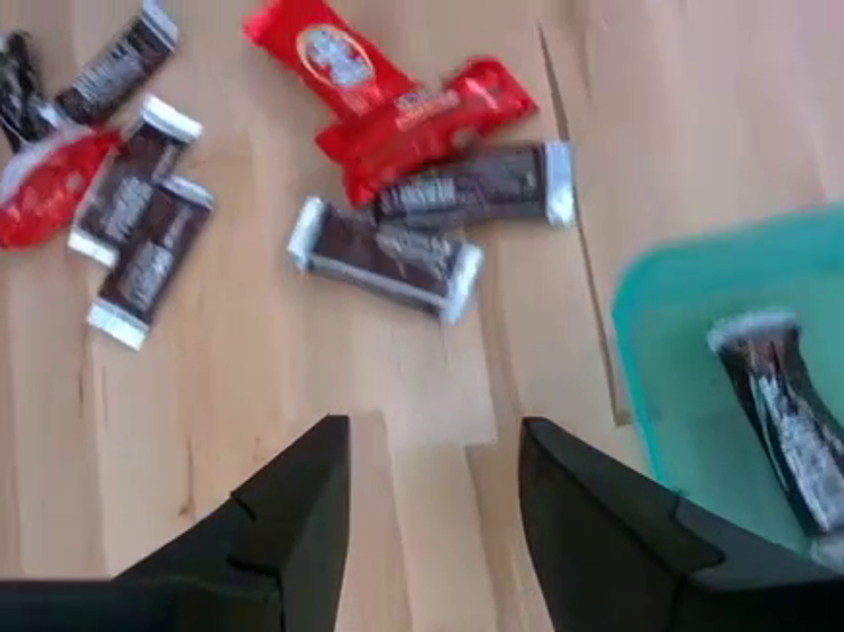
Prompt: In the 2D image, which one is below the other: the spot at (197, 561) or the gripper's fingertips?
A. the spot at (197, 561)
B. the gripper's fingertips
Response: A

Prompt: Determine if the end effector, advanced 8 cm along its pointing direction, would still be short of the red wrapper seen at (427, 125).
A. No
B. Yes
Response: B

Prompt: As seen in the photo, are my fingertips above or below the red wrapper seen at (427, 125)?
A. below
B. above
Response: A

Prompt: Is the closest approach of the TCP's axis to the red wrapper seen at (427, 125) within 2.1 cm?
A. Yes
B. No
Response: B

